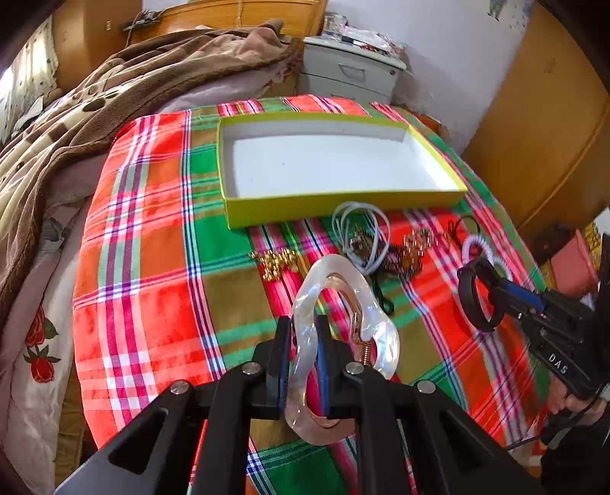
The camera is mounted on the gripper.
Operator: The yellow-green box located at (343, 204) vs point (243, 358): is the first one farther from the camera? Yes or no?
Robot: Yes
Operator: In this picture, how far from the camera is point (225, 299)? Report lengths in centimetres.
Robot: It's roughly 15.6 centimetres from the lens.
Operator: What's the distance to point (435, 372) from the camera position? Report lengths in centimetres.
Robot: The camera is 14.8 centimetres from point (435, 372).
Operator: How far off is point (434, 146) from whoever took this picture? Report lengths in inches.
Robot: Estimated at 13.3 inches.
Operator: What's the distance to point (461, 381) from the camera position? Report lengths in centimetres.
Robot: Roughly 14.4 centimetres.
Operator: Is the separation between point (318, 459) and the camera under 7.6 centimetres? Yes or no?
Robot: No
